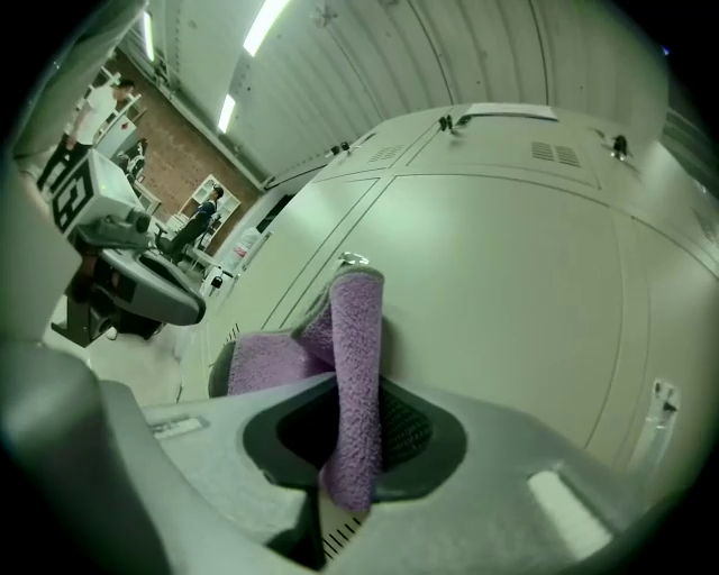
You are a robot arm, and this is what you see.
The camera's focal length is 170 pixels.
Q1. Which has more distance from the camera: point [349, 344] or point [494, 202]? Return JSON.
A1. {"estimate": "point [494, 202]"}

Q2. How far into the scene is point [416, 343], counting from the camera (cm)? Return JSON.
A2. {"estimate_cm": 10.6}

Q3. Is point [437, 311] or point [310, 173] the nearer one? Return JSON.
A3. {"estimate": "point [437, 311]"}

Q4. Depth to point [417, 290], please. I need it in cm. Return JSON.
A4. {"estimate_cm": 12.4}

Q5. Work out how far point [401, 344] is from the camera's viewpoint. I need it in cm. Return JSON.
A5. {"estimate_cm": 11.0}

